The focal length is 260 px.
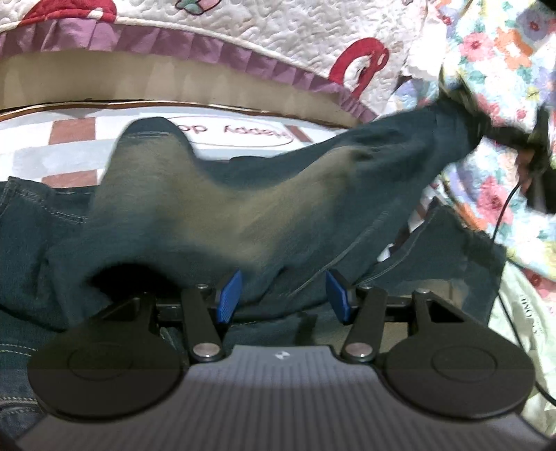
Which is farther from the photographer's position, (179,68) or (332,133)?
(332,133)

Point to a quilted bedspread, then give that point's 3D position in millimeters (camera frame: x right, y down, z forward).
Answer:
[263, 37], at (-30, -328, 398)

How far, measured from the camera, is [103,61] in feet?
0.92

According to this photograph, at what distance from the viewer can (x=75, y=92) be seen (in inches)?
11.19

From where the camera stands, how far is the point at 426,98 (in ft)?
2.23

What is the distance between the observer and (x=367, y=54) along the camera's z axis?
1.690ft

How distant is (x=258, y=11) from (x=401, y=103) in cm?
52.3

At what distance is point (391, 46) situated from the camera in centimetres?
55.1

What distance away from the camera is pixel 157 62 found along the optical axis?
339 millimetres

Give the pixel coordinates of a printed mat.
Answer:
(70, 138)

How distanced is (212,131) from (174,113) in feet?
0.25

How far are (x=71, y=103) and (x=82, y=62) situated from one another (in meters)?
0.07

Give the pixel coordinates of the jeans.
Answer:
(243, 215)

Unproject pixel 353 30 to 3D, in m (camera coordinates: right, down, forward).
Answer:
(0.168, -0.424, 0.465)

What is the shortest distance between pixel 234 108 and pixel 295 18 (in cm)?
22.1

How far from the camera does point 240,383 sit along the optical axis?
5.0cm

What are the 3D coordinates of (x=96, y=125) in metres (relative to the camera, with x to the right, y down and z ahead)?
(-0.256, -0.127, 0.279)

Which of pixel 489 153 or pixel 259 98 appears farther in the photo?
pixel 489 153

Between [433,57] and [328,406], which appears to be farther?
[433,57]

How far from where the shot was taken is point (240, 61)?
0.41 metres
